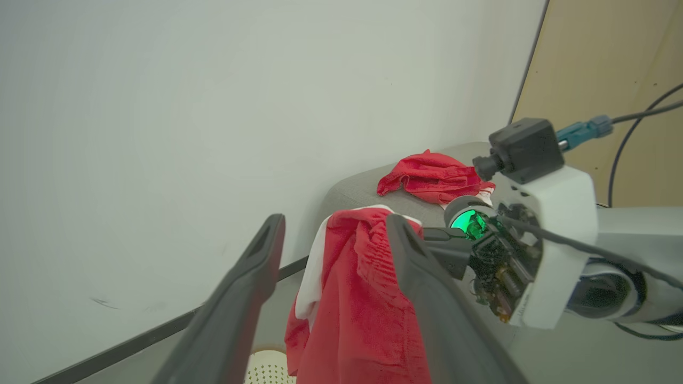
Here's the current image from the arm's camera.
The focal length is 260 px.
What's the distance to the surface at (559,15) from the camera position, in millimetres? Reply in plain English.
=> The estimated depth of the surface at (559,15) from the camera is 1469 mm.
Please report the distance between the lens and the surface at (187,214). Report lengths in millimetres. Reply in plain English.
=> From the lens, the surface at (187,214) is about 559 mm away.
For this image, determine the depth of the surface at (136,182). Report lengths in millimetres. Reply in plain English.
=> The estimated depth of the surface at (136,182) from the camera is 473 mm.
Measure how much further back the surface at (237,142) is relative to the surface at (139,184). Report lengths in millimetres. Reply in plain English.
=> The front-to-back separation from the surface at (139,184) back to the surface at (237,142) is 97 mm.
